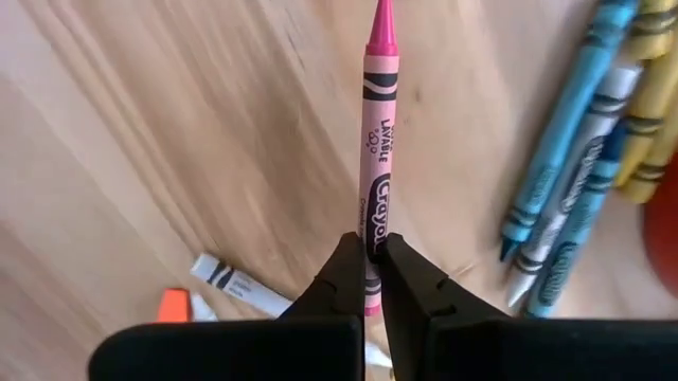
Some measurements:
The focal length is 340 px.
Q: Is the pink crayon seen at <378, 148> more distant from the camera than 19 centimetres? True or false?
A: False.
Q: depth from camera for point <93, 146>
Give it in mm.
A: Around 109 millimetres.
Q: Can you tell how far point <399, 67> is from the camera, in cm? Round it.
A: Around 11 centimetres.
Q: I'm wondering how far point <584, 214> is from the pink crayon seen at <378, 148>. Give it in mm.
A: Around 84 millimetres.
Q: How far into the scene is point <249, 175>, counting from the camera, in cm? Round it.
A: Around 12 centimetres.
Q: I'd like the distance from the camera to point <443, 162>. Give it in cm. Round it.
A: Around 12 centimetres.
